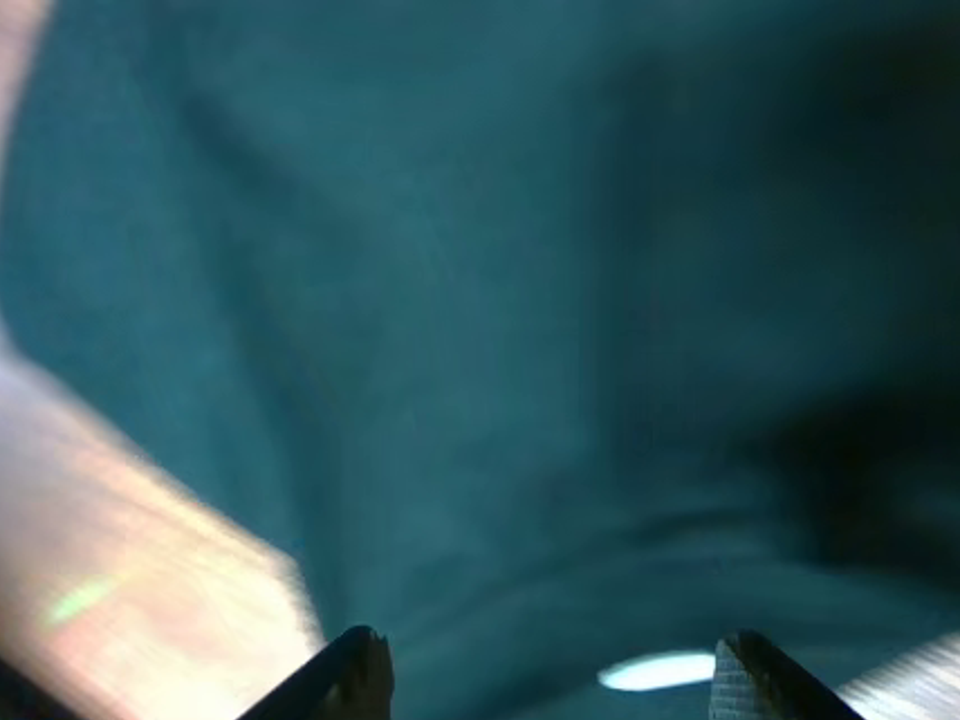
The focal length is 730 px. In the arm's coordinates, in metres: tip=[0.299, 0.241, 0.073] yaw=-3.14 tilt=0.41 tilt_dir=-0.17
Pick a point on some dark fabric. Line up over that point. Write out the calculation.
Dark fabric: at (674, 321)
Spot straight below the gripper: (693, 437)
Offset right in the image ≈ -0.007 m
Offset up in the image ≈ 0.026 m
Image right, in the arm's axes = (cos(yaw), sin(yaw)) = (cos(-3.14), sin(-3.14)) = (-1.000, -0.002)
Image up, in the arm's axes = (-sin(yaw), cos(yaw)) = (0.002, -1.000)
Move = offset right × image right + offset up × image up = -0.007 × (-1.000, -0.002) + 0.026 × (0.002, -1.000) = (0.007, -0.026) m
Target = tip + move = (0.299, 0.241) + (0.007, -0.026) = (0.306, 0.215) m
Length of the move = √(0.007² + (-0.026)²) = 0.027 m
Lined up already (within 0.02 m)? 0.027 ≥ 0.02, so no
